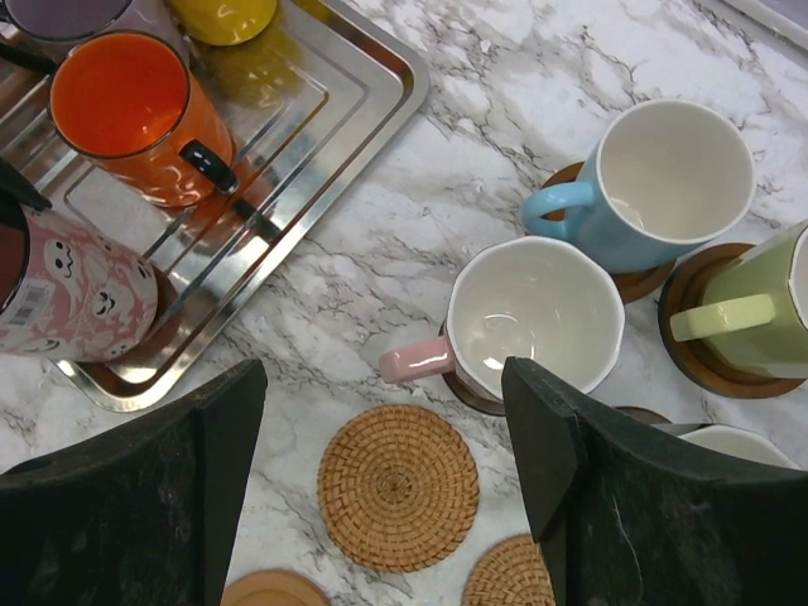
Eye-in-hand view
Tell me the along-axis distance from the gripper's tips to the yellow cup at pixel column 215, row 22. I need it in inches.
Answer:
Roughly 12.7 in.
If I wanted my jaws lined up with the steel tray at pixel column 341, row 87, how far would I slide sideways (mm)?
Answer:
About 40 mm to the left, I think.
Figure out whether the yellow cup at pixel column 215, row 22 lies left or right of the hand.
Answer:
Pretty sure it's left.
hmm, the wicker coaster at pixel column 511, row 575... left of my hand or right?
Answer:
Right, no doubt.
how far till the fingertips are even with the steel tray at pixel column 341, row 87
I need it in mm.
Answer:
304 mm along the approach axis.
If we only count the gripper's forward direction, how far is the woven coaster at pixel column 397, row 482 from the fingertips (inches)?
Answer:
Around 1.5 in to go.
